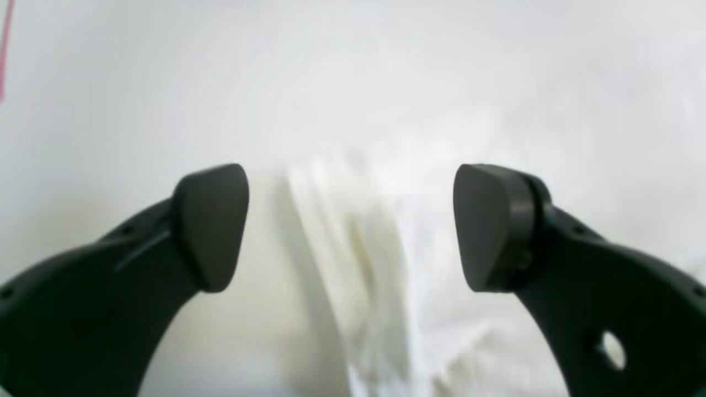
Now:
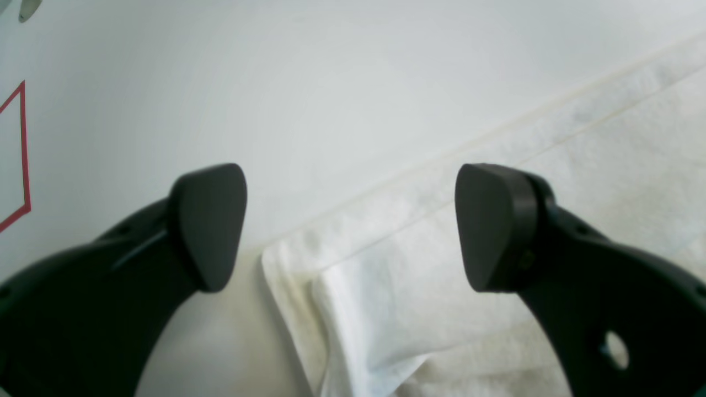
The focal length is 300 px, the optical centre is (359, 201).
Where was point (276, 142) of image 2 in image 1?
[309, 37]
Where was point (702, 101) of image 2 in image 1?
out of view
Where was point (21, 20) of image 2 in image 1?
out of view
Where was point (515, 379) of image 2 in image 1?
hidden
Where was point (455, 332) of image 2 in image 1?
hidden
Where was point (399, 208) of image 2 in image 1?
[468, 135]
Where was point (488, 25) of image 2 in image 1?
out of view
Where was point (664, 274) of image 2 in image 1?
on the gripper
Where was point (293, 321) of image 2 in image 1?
[320, 258]
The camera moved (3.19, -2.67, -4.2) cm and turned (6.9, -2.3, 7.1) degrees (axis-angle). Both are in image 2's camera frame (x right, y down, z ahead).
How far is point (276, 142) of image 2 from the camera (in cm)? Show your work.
Same point in image 1: (309, 37)
Lens distortion: small
Corrected for the turn = (309, 37) rotated by (-6.9, 2.3, -7.1) degrees = (307, 88)
Shift in y = 88 - 142 = -54 px
Pixels from centre = 88 - 201 = -113 px
Depth = (focal length × move down - pixels from centre × move ahead) / shift = (300 × (-2.67) - (-113) × (-4.2)) / (-54) = (-801 - 474.6) / (-54) = -1275.6 / (-54) = 23.6 cm
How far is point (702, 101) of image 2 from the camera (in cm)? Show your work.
Same point in image 1: out of view, so can't triangulate
Depth ≈ 16.0 cm
